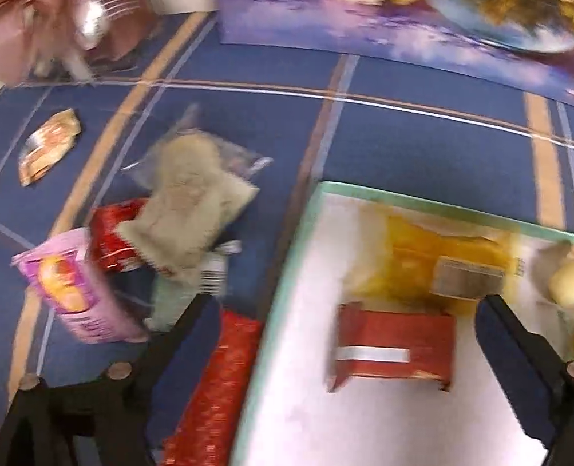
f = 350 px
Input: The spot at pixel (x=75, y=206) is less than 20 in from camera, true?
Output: yep
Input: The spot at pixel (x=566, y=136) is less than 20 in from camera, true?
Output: yep
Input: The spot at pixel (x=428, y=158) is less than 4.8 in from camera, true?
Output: nope
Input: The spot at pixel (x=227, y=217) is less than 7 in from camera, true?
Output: nope
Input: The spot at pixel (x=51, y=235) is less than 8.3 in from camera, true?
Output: nope
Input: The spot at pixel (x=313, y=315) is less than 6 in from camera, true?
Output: nope
